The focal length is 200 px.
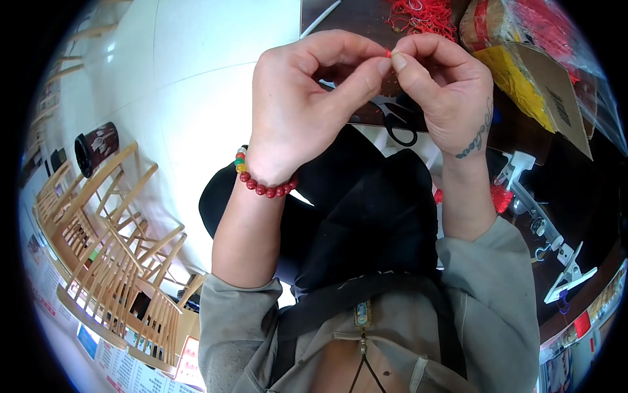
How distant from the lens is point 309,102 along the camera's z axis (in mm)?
105

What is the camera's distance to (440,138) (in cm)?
12.9

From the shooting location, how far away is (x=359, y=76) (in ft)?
0.343

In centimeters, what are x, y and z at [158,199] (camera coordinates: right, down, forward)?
(-107.3, -4.9, 95.2)

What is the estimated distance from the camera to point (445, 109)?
0.351ft

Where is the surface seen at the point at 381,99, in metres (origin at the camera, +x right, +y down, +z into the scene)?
(0.066, -0.131, 0.214)

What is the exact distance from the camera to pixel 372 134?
2.164ft

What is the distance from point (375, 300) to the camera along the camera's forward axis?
0.199 meters

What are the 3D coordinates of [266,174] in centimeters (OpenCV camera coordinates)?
(-4.4, -2.3, 13.9)

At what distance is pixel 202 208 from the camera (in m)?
0.254

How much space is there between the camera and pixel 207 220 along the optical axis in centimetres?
25.7

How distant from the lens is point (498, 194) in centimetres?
30.2
